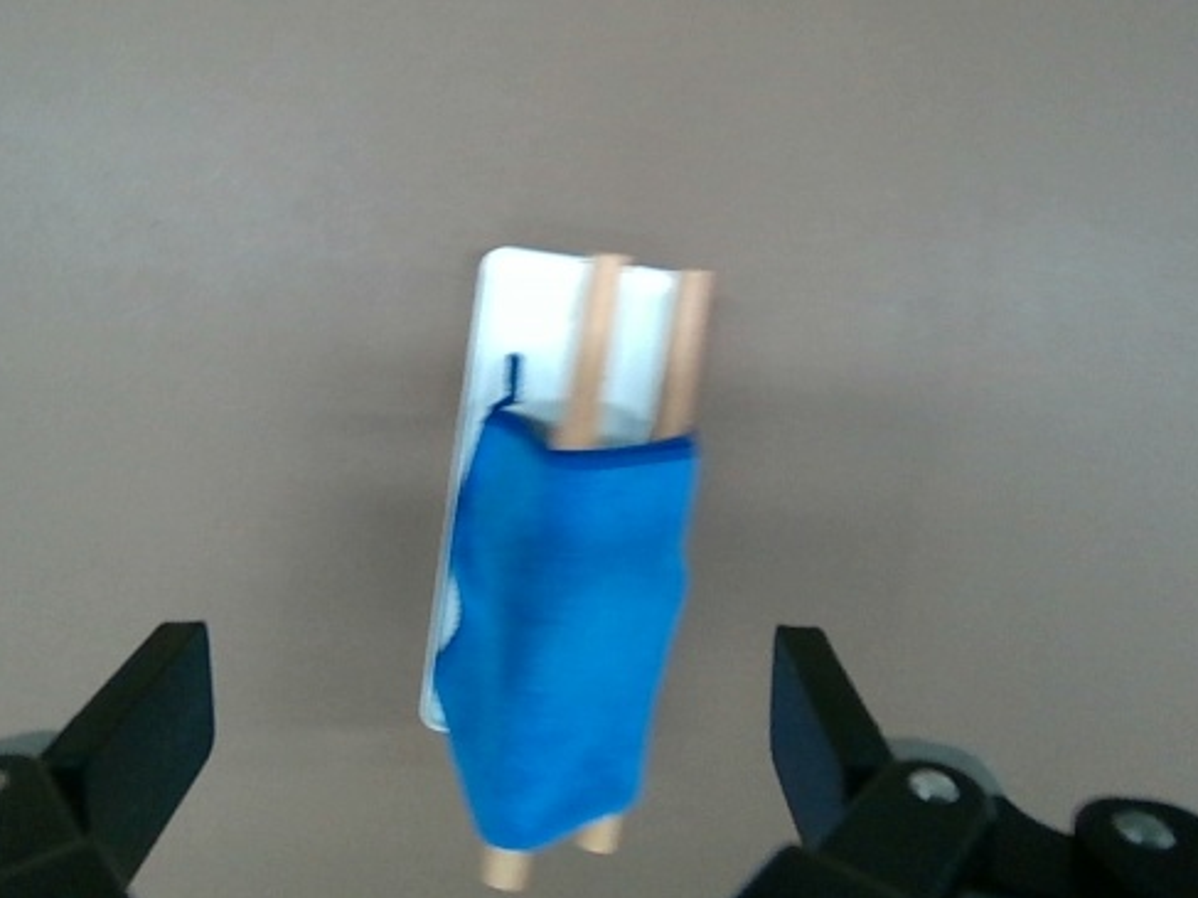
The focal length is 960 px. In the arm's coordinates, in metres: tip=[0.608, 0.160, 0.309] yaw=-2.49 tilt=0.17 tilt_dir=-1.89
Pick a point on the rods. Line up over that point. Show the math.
Rods: at (687, 357)
Spot straight below the gripper: (444, 454)
Offset right in the image ≈ 0.095 m
Offset up in the image ≈ 0.048 m
Image right, in the arm's axes = (cos(yaw), sin(yaw)) = (cos(-2.49), sin(-2.49)) = (-0.795, -0.606)
Image up, in the arm's axes = (-sin(yaw), cos(yaw)) = (0.606, -0.795)
Move = offset right × image right + offset up × image up = 0.095 × (-0.795, -0.606) + 0.048 × (0.606, -0.795) = (-0.046, -0.096) m
Target = tip + move = (0.608, 0.160) + (-0.046, -0.096) = (0.562, 0.064) m
Distance to move = √((-0.046)² + (-0.096)²) = 0.106 m
Lined up already (within 0.02 m)? 0.106 ≥ 0.02, so no
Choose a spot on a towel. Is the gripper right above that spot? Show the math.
Towel: at (569, 638)
Spot straight below the gripper: (444, 454)
Offset right in the image ≈ 0.042 m
Offset up in the image ≈ -0.054 m
Image right, in the arm's axes = (cos(yaw), sin(yaw)) = (cos(-2.49), sin(-2.49)) = (-0.795, -0.606)
Image up, in the arm's axes = (-sin(yaw), cos(yaw)) = (0.606, -0.795)
Move = offset right × image right + offset up × image up = 0.042 × (-0.795, -0.606) + (-0.054) × (0.606, -0.795) = (-0.066, 0.017) m
Target = tip + move = (0.608, 0.160) + (-0.066, 0.017) = (0.542, 0.177) m
Distance to move = √((-0.066)² + 0.017²) = 0.068 m
Lined up (within 0.02 m)? 0.068 ≥ 0.02, so no
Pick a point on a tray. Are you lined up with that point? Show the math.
Tray: at (527, 313)
Spot straight below the gripper: (444, 454)
Offset right in the image ≈ 0.043 m
Offset up in the image ≈ 0.069 m
Image right, in the arm's axes = (cos(yaw), sin(yaw)) = (cos(-2.49), sin(-2.49)) = (-0.795, -0.606)
Image up, in the arm's axes = (-sin(yaw), cos(yaw)) = (0.606, -0.795)
Move = offset right × image right + offset up × image up = 0.043 × (-0.795, -0.606) + 0.069 × (0.606, -0.795) = (0.008, -0.081) m
Target = tip + move = (0.608, 0.160) + (0.008, -0.081) = (0.616, 0.079) m
Distance to move = √(0.008² + (-0.081)²) = 0.081 m
Lined up (within 0.02 m)? 0.081 ≥ 0.02, so no
